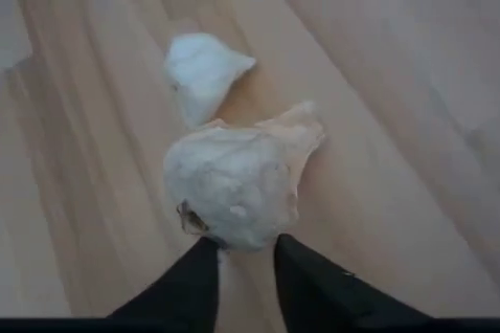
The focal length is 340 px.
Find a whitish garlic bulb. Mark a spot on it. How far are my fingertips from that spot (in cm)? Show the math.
Where the fingertips would meet: at (250, 248), depth ≈ 10.9 cm
Whitish garlic bulb: at (205, 66), depth ≈ 12.7 cm
Forward = object depth − fingertip depth = 12.7 − 10.9 = 1.8 cm
Right of the fingertips ≈ -1.5 cm
Down from the fingertips ≈ -6.5 cm
Total distance = √(forward² + right² + down²) = √(1.8² + (-1.5)² + (-6.5)²) = 6.9 cm
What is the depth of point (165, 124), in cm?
15.2
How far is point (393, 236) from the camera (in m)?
0.120
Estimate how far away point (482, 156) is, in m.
0.119
